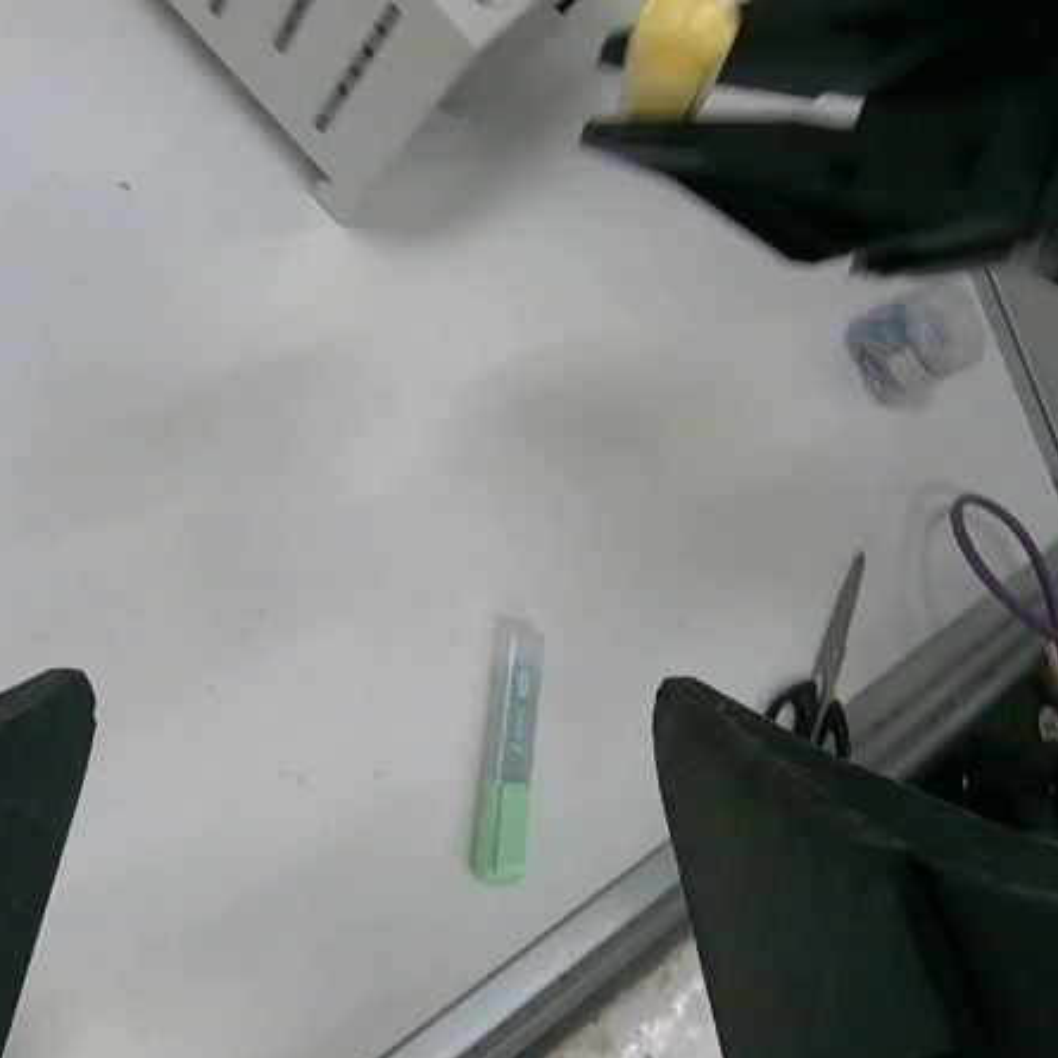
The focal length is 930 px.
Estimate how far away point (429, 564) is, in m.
0.434
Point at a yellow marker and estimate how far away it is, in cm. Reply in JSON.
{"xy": [657, 89], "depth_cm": 24.1}
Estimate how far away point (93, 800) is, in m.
0.357
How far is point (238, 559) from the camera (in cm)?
39.5
